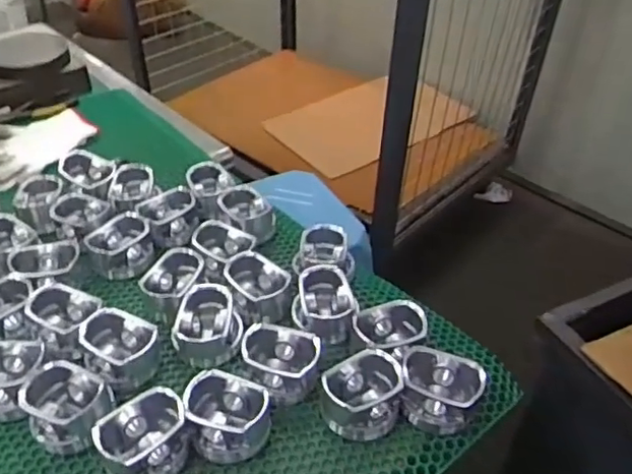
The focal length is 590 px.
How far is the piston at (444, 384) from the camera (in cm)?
57.7
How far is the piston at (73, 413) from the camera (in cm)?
55.4
